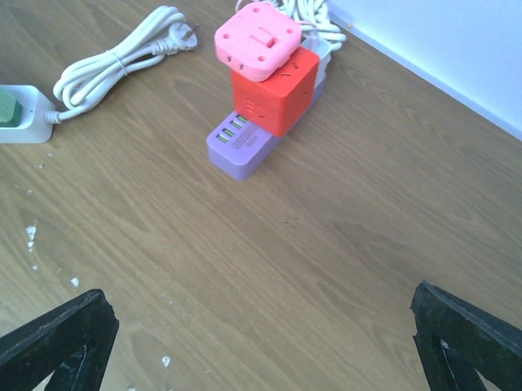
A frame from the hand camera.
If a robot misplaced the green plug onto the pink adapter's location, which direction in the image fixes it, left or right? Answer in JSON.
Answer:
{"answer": "left"}
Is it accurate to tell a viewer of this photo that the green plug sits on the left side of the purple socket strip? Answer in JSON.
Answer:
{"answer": "yes"}
